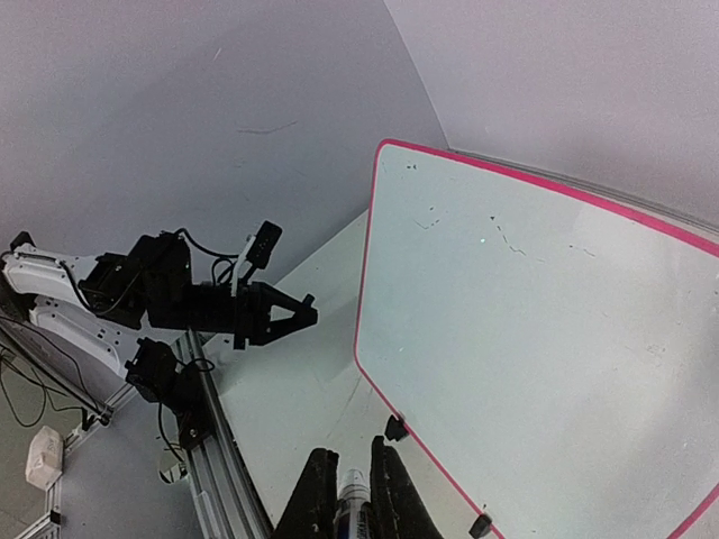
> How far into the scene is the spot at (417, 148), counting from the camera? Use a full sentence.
The spot at (417, 148) sits 0.353 meters from the camera.
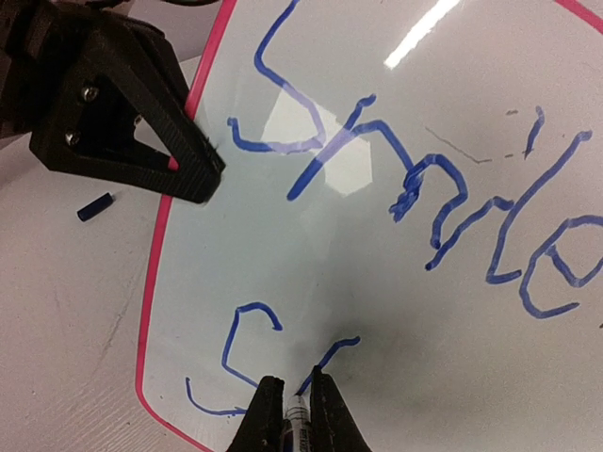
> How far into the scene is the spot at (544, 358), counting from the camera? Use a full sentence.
The spot at (544, 358) sits 0.105 meters from the camera.
